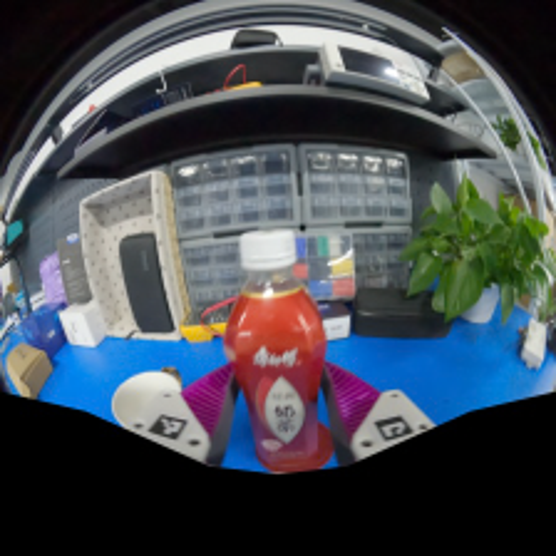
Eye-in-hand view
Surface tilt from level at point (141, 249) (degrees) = 89
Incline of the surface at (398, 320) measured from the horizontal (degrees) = 85
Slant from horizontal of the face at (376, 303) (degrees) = 7
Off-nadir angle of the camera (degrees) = 72
